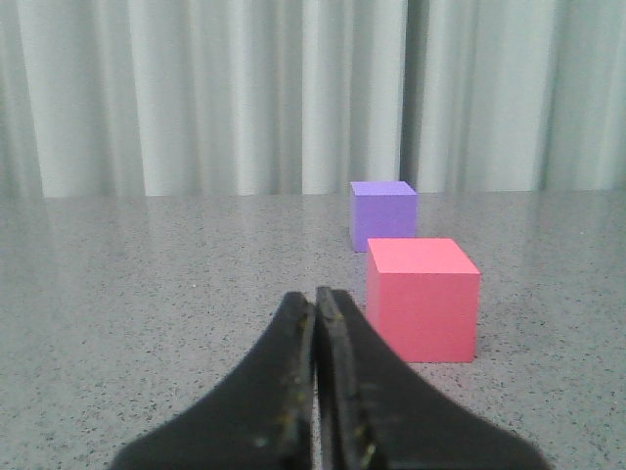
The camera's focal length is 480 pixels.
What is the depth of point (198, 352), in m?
0.31
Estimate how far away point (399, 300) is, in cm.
29.1
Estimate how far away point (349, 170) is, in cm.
73.8
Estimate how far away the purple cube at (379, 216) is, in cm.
47.3
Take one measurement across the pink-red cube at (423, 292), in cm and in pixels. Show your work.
Real size: about 8.2 cm
Opposite edges: (423, 238), (423, 361)
Apparent size = 361 - 238 = 123 px
